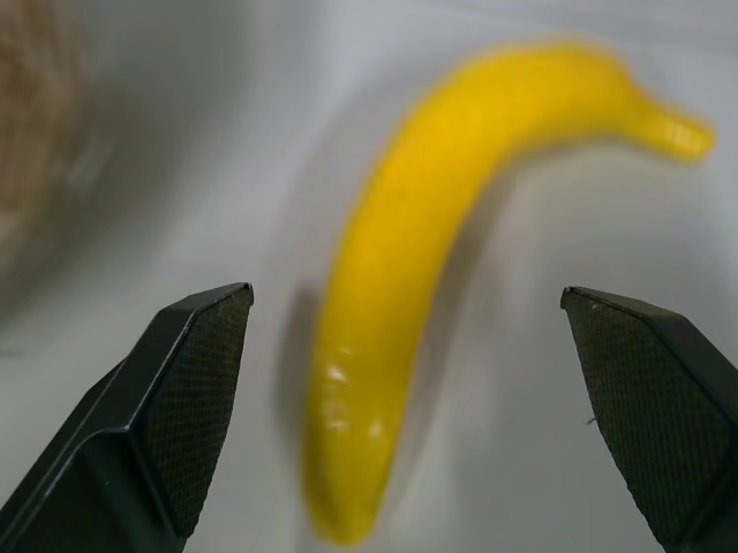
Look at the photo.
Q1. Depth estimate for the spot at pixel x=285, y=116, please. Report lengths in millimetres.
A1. 142 millimetres.

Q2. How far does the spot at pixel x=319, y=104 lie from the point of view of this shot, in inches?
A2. 5.7 inches.

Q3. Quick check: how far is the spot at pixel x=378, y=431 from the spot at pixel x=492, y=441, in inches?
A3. 1.4 inches.

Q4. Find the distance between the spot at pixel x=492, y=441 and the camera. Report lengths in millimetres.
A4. 114 millimetres.

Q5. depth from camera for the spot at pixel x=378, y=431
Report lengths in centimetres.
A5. 9.6 centimetres.

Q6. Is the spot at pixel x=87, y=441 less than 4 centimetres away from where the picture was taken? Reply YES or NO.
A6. NO.

